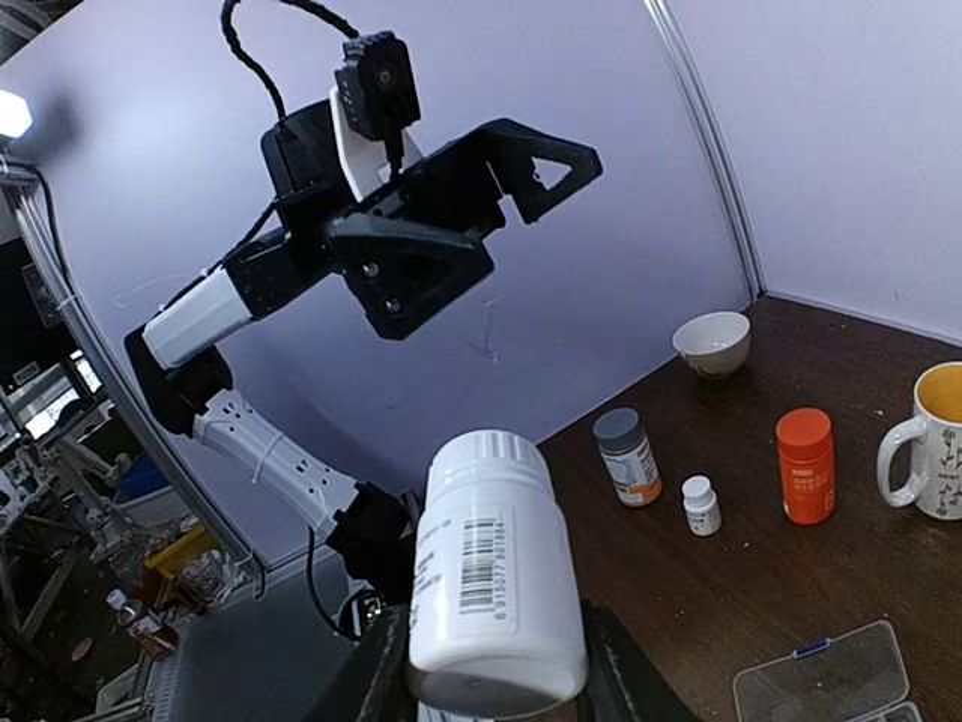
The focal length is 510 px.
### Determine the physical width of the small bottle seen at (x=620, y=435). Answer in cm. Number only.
4.8

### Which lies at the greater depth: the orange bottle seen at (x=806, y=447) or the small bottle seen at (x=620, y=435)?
small bottle

